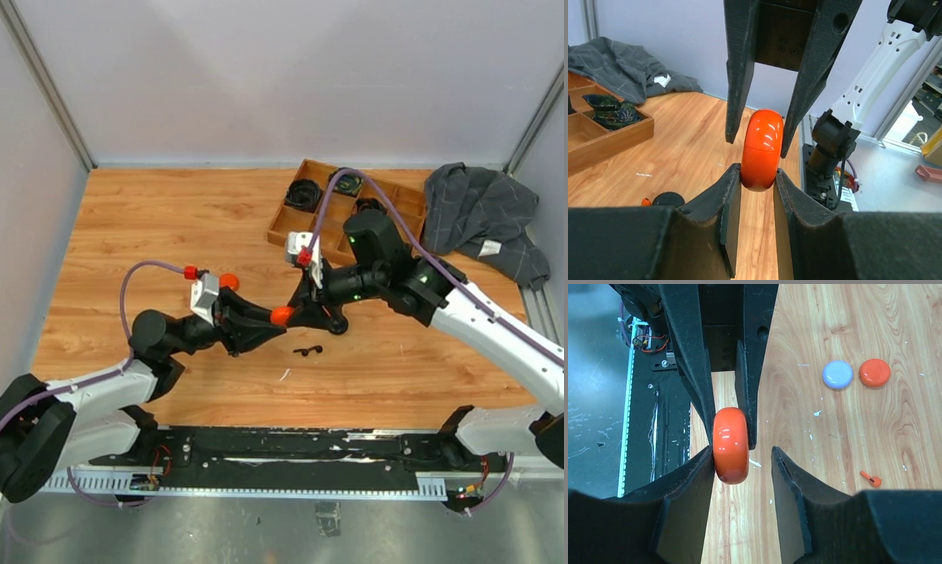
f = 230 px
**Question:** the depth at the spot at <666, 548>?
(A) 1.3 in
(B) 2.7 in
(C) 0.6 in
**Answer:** (B) 2.7 in

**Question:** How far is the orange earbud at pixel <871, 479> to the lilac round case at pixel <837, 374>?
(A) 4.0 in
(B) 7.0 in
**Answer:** (B) 7.0 in

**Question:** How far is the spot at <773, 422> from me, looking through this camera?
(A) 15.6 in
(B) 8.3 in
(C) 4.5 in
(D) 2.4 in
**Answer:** (A) 15.6 in

